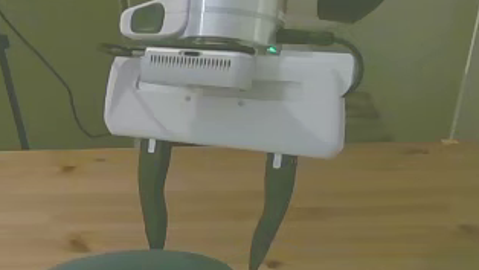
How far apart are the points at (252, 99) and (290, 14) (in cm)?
14.4
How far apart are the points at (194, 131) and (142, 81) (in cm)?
6.5
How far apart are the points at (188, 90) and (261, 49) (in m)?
0.067
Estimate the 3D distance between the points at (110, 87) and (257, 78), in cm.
12.7
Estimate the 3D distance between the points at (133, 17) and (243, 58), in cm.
9.7
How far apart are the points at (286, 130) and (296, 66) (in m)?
0.048
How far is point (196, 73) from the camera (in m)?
0.480
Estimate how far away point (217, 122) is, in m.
0.471
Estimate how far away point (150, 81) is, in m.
0.496
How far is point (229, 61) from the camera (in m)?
0.456
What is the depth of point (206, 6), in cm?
44.4
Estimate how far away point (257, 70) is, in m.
0.458
